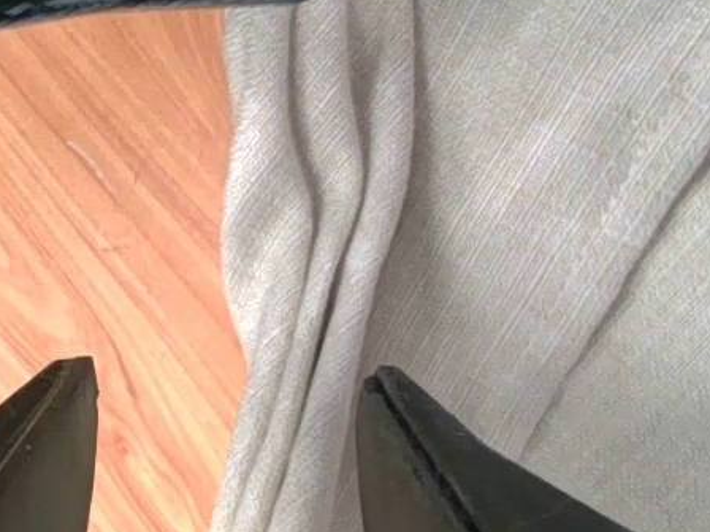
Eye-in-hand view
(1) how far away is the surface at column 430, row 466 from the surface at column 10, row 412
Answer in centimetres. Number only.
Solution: 5.1
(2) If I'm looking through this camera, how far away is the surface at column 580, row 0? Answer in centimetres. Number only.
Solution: 18.4
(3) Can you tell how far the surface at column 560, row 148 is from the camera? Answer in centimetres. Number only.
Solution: 18.9
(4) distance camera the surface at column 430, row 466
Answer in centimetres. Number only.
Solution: 10.2
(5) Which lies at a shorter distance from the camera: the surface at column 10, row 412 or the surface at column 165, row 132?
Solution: surface at column 10, row 412
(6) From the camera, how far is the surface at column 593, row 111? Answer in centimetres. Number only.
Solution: 18.6
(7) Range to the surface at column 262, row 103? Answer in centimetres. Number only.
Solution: 19.8
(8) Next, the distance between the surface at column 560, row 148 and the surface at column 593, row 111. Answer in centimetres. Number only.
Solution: 0.8
